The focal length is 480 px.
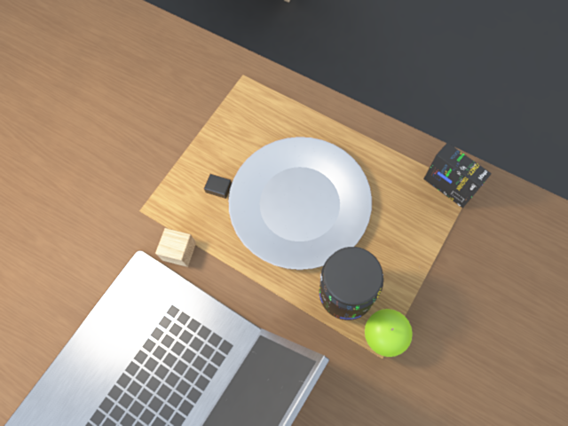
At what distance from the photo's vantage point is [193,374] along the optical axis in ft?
2.223

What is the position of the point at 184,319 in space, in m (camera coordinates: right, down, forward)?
(-0.145, 0.154, 0.706)

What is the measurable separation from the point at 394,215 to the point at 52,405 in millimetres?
566

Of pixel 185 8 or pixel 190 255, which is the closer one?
pixel 190 255

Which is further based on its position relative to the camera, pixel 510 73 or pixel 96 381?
pixel 510 73

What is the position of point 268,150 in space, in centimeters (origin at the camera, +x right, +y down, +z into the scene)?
(-2.5, -10.2, 79.1)

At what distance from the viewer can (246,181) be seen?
30.56 inches

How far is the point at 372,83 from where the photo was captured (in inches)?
77.55

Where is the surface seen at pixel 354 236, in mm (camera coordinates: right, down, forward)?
(107, 36, 732)

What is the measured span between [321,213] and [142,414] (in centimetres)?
38.6

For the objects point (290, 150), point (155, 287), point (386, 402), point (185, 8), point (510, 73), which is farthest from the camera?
point (185, 8)

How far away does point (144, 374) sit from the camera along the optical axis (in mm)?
680

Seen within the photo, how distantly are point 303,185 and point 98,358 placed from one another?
398mm

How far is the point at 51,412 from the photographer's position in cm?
66.9

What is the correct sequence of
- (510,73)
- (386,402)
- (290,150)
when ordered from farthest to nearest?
(510,73)
(290,150)
(386,402)

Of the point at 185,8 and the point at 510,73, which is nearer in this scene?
the point at 510,73

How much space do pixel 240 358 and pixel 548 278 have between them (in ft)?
1.526

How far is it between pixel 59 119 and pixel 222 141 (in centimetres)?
29.5

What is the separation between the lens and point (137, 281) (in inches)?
28.73

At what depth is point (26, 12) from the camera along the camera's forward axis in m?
0.944

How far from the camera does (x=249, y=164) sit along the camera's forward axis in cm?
78.3

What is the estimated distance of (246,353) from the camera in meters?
0.684

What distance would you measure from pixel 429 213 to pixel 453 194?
0.153 ft
